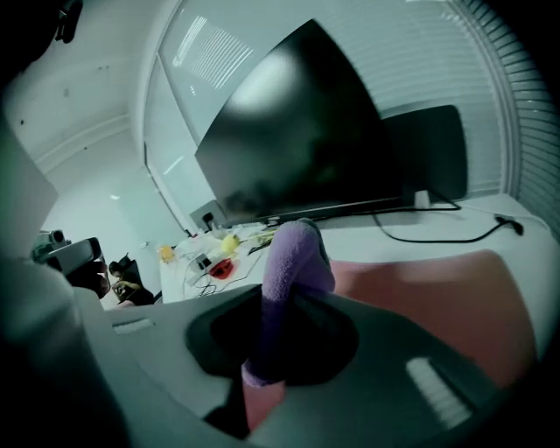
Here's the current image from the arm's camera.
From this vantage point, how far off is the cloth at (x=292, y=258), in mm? 92
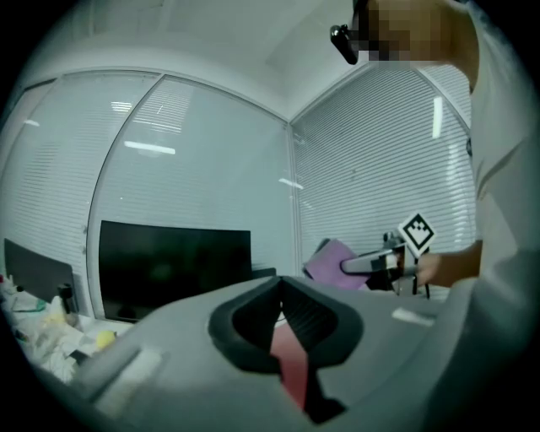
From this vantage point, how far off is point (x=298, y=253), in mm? 965
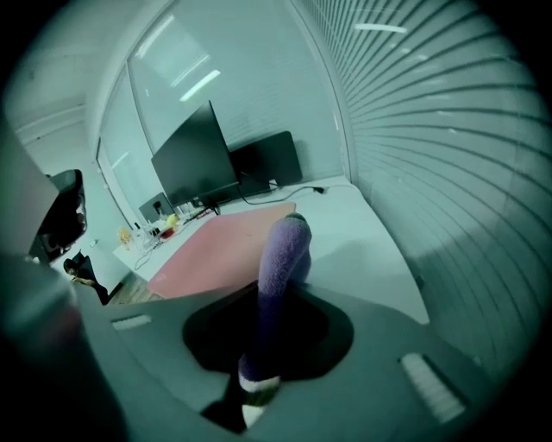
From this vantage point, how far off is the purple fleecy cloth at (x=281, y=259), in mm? 88
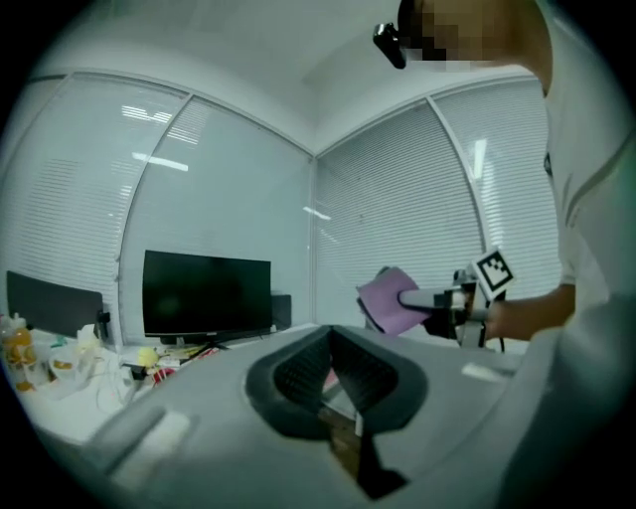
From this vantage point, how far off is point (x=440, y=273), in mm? 695
